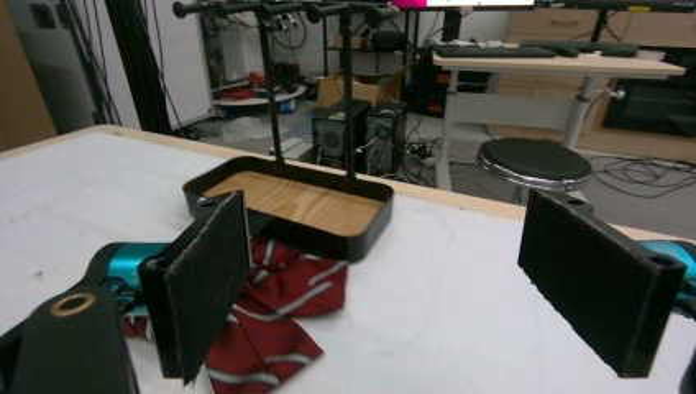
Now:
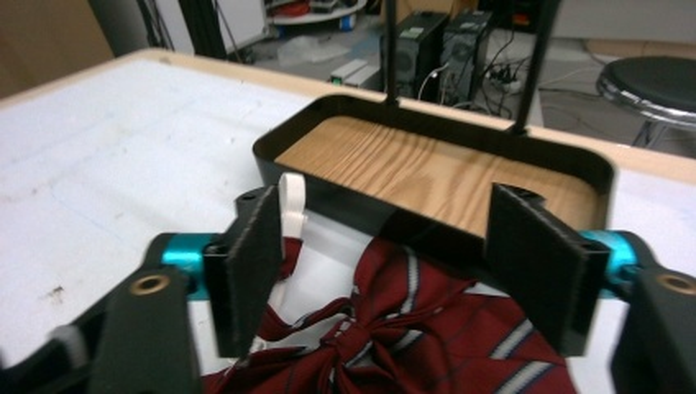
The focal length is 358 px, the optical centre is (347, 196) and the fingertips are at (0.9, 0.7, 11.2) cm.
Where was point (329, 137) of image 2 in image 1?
[238, 183]
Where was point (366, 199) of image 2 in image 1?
[256, 214]
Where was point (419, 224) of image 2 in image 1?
[283, 226]
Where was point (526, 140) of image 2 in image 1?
[355, 181]
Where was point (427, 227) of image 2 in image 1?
[288, 227]
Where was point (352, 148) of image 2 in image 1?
[252, 189]
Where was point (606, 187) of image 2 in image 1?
[386, 203]
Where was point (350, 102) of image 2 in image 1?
[253, 161]
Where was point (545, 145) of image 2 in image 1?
[365, 183]
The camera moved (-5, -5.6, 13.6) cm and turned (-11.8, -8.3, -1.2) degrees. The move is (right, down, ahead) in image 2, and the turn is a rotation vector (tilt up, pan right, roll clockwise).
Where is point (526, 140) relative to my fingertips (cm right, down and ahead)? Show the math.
In image 1: (355, 181)
Lens distortion: small
With the camera's turn undone = (355, 181) rotated by (11.8, 8.3, 1.2) degrees = (410, 105)
Disparity in x = 410 - 526 = -116 px
Pixels from centre = 410 - 347 = 63 px
Depth = (focal length × move right - pixels from centre × move ahead) / disparity = (358 × (-5) - 63 × 13.6) / (-116) = (-1790 - 856.8) / (-116) = -2646.8 / (-116) = 22.8 cm
Right of the camera = (x - centre x) × depth / focal length = (526 - 347) × 22.8 / 358 = 11.4 cm
Down from the camera = (y - centre y) × depth / focal length = (140 - 196) × 22.8 / 358 = -3.6 cm
Offset = (right, down, depth) - fingertips = (11.4, -3.6, 22.8) - (0.9, 0.7, 11.2) = (10.5, -4.3, 11.6) cm
Between the fingers? no
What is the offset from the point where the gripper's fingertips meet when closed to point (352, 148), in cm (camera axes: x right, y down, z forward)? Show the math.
In image 1: (252, 189)
Lens distortion: small
With the camera's turn undone = (252, 189) rotated by (11.8, 8.3, 1.2) degrees = (305, 114)
Disparity in x = 305 - 352 = -47 px
Pixels from centre = 305 - 347 = -42 px
Depth = (focal length × move right - pixels from centre × move ahead) / disparity = (358 × (-5) - (-42) × 13.6) / (-47) = (-1790 - (-571.2)) / (-47) = -1218.8 / (-47) = 25.9 cm
Right of the camera = (x - centre x) × depth / focal length = (352 - 347) × 25.9 / 358 = 0.4 cm
Down from the camera = (y - centre y) × depth / focal length = (148 - 196) × 25.9 / 358 = -3.5 cm
Offset = (right, down, depth) - fingertips = (0.4, -3.5, 25.9) - (0.9, 0.7, 11.2) = (-0.5, -4.2, 14.7) cm
Between the fingers? no
